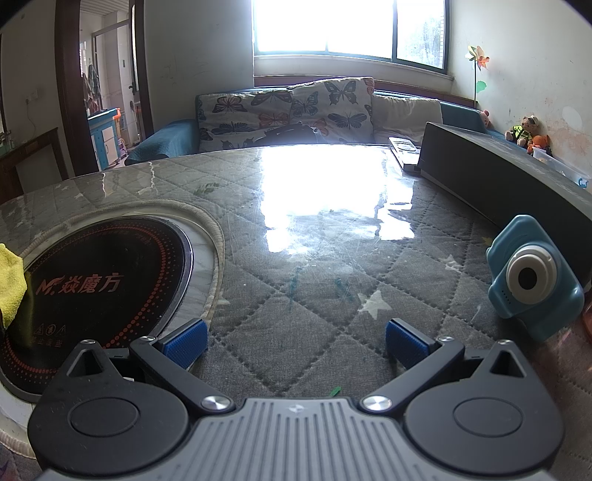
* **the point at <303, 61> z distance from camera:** 1.942m
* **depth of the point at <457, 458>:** 0.035m
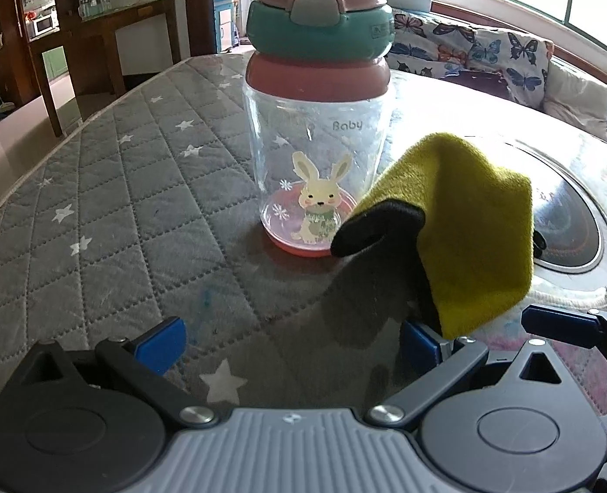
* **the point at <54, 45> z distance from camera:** 1.302m
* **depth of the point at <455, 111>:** 0.437m
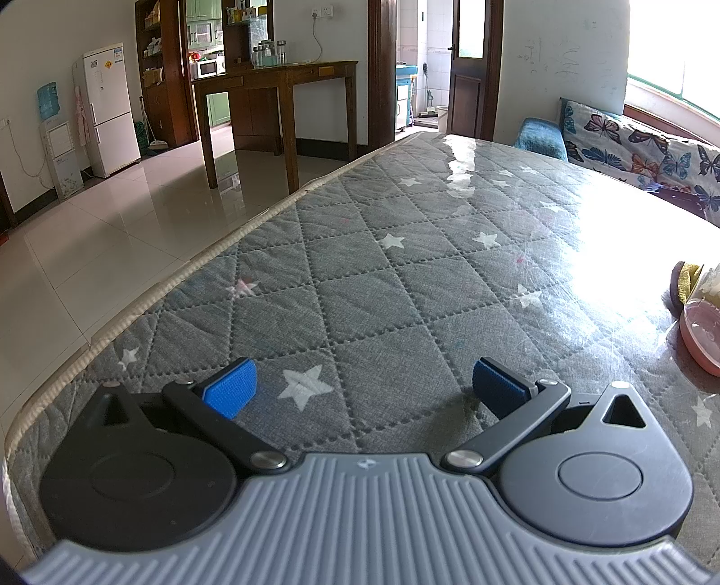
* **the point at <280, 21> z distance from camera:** 1.978m
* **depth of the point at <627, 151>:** 1.117m
